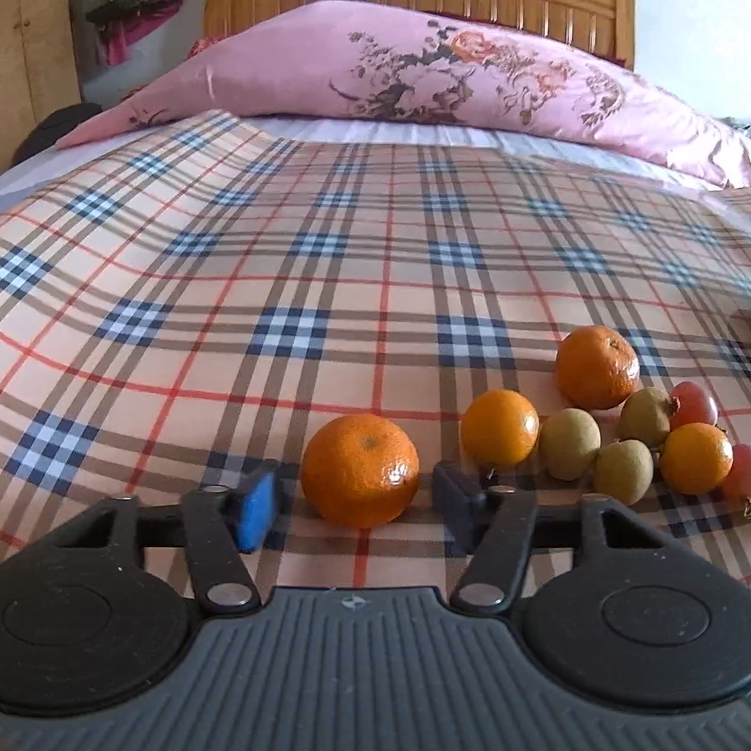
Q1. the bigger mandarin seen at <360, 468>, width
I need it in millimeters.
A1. around 41 millimetres

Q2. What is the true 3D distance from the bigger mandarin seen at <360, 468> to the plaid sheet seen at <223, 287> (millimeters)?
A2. around 170 millimetres

